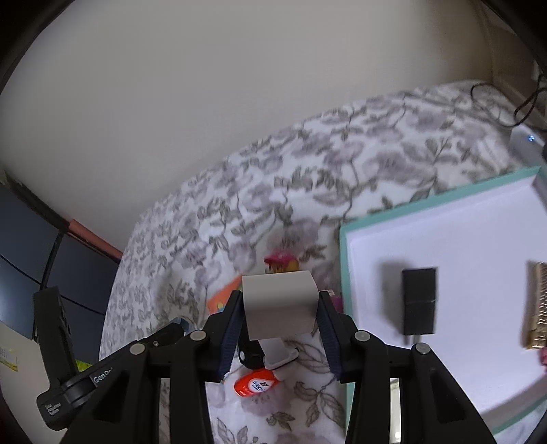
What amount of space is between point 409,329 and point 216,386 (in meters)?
0.24

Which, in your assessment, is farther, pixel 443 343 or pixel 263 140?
pixel 263 140

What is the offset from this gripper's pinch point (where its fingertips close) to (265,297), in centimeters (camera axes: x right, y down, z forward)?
(-0.8, -0.5, -1.4)

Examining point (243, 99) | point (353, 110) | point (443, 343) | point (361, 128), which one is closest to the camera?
point (443, 343)

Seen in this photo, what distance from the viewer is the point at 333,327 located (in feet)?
0.28

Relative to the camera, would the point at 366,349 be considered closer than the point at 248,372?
Yes

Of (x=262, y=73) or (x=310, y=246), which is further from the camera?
(x=262, y=73)

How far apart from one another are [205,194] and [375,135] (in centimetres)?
38.3

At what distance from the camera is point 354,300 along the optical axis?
186mm

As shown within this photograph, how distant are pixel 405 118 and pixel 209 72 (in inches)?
15.73

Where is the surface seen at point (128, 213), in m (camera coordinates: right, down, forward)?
(-0.733, -0.134, 0.842)

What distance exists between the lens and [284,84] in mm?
347

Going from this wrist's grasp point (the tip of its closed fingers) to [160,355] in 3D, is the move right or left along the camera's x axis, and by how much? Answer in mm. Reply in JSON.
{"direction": "left", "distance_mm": 47}

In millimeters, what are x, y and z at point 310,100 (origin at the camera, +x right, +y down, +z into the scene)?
(70, -296, 368)

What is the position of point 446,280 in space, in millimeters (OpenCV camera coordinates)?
(154, 36, 143)

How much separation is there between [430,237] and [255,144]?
1.344 feet

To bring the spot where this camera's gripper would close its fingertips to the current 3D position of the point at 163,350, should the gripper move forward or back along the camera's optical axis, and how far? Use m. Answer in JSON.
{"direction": "back", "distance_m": 0.061}

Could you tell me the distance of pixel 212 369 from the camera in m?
0.06

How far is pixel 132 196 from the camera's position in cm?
72.6

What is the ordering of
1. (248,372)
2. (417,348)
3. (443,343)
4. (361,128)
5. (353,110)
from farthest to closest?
(353,110), (361,128), (248,372), (443,343), (417,348)

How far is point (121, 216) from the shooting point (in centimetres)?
87.3

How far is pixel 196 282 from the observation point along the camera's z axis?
0.34 m

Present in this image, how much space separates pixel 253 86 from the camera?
36.0cm

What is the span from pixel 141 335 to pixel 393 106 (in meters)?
0.69

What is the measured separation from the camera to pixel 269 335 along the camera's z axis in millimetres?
125

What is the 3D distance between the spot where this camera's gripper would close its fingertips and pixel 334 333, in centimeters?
5.4

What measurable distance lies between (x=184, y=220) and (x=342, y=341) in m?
0.48
